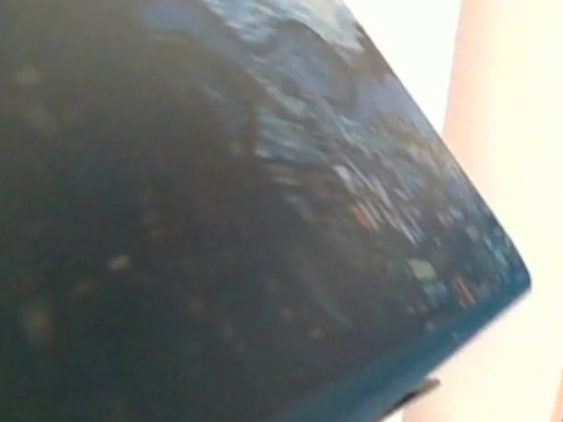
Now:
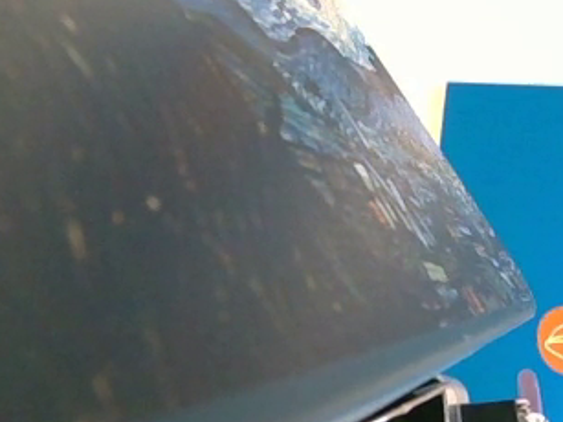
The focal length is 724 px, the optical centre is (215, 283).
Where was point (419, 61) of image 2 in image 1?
out of view
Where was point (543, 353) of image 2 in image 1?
out of view
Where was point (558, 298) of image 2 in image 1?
out of view
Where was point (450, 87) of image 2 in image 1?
out of view
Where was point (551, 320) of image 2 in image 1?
out of view
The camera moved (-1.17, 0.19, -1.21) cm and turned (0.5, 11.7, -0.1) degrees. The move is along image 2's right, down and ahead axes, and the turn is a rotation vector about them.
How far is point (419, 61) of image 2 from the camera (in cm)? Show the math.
Same point in image 1: out of view, so can't triangulate
Estimated depth ≈ 69.1 cm
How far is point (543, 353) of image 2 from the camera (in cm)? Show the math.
Same point in image 1: out of view, so can't triangulate
Estimated depth ≈ 64.2 cm
